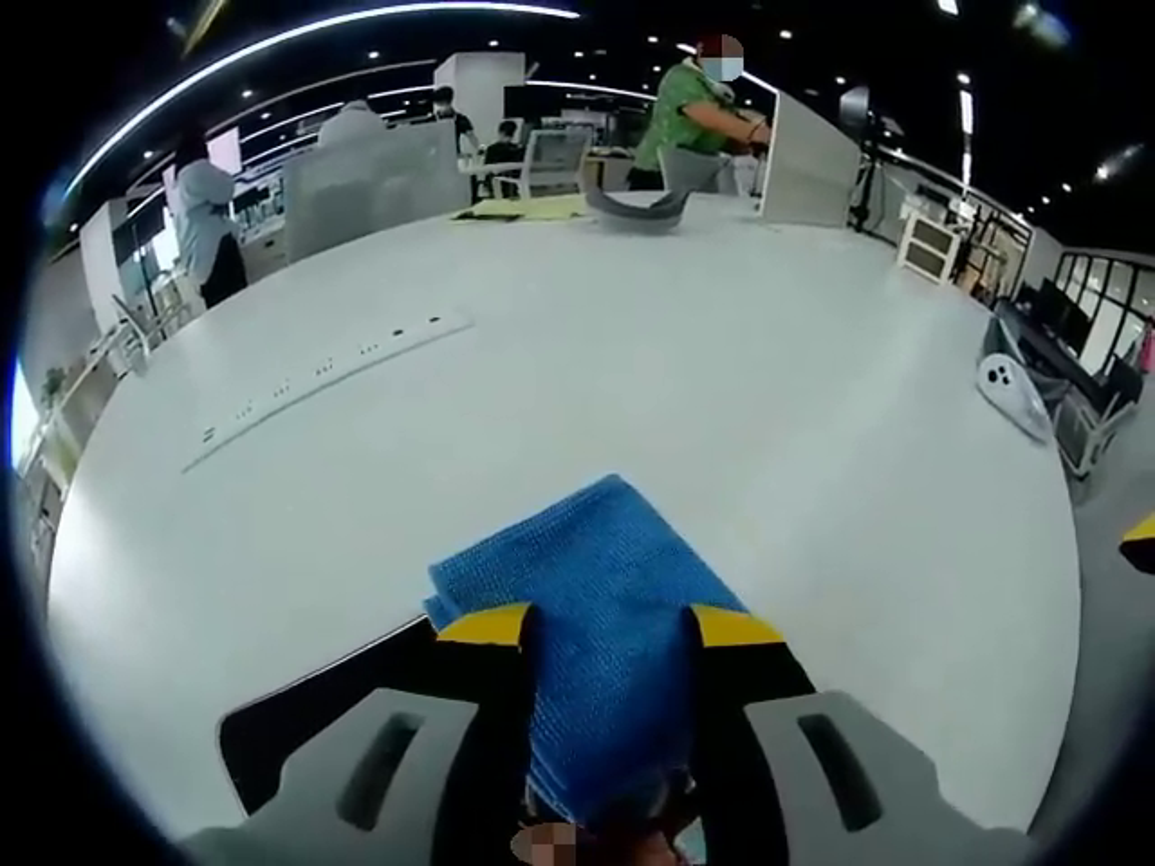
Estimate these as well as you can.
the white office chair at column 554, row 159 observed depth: 199 cm
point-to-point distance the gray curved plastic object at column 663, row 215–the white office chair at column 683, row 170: 88 cm
